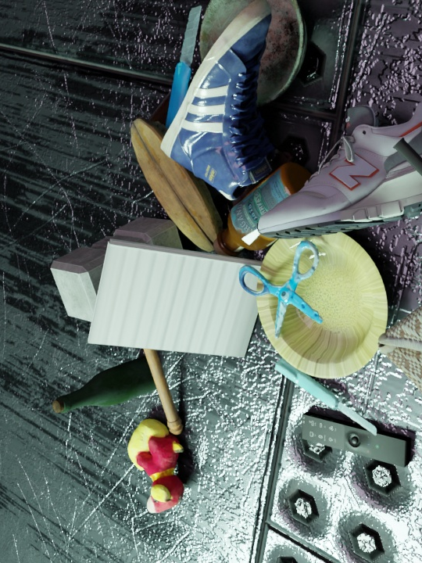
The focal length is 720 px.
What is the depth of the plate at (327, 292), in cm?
87.2
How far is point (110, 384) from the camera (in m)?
1.004
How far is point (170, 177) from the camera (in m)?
0.920
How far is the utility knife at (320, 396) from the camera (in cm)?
90.5
